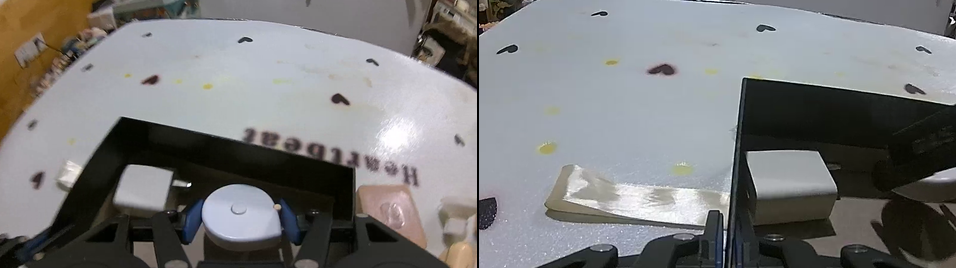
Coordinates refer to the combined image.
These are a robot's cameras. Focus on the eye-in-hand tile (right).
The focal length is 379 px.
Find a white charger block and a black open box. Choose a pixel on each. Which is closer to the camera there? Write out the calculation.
White charger block: pixel (789, 186), depth ≈ 21.2 cm
Black open box: pixel (837, 107), depth ≈ 24.0 cm
Comparison: 21.2 < 24.0
Answer: white charger block
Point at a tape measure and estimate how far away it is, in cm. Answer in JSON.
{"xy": [941, 183], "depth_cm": 19.5}
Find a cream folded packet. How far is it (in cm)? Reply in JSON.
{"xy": [630, 201], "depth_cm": 22.7}
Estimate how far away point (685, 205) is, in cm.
23.1
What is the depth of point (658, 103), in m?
0.33
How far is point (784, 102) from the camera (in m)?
0.24
